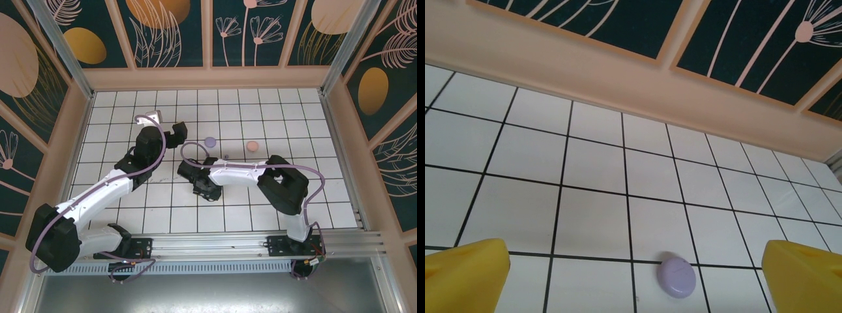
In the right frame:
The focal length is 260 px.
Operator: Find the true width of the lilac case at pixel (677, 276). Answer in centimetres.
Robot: roughly 4.7 centimetres
